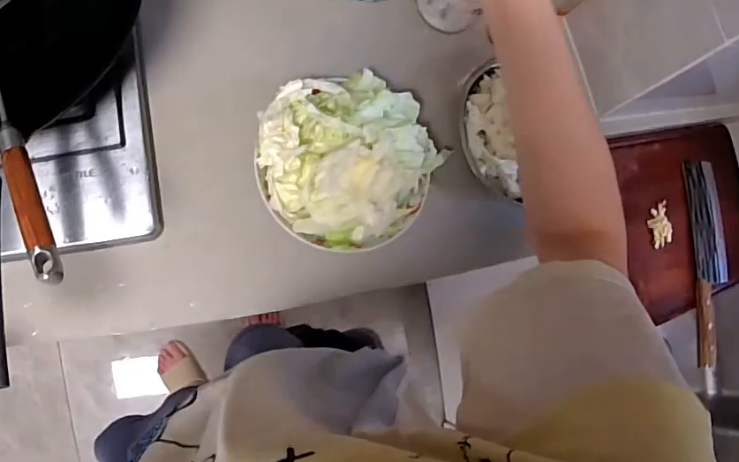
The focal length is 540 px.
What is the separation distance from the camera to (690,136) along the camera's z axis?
0.792 m

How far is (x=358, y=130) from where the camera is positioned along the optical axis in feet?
1.726

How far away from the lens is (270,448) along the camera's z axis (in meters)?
0.273

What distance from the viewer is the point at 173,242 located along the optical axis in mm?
550

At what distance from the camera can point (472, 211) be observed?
2.337 ft

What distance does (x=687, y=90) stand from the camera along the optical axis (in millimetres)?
785

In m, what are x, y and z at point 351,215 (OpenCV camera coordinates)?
(-0.018, -0.016, 0.565)

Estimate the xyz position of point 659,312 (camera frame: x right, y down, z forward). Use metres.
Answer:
(0.436, 0.122, 0.713)

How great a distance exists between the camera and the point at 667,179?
29.42 inches

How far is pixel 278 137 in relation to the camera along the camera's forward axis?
0.521 meters

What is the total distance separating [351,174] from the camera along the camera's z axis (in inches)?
21.18

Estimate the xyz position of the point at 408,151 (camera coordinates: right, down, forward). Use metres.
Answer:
(0.043, -0.084, 0.576)
